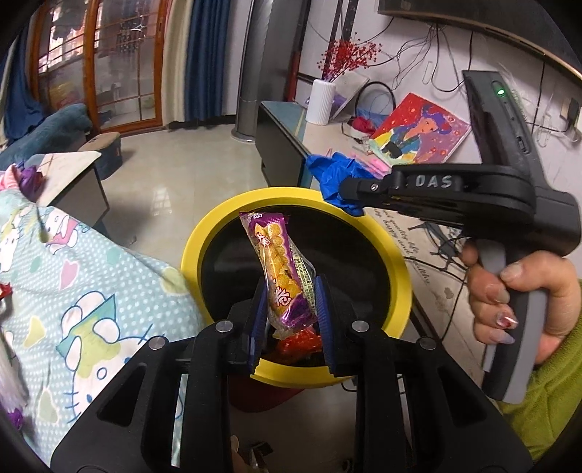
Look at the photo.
| point <405, 137> observed depth (mm) | 638 |
| the crinkly purple-and-orange foil snack packet camera range (mm) | 126 |
| less depth (point <285, 154> vs point <132, 203>) | point <285, 154> |
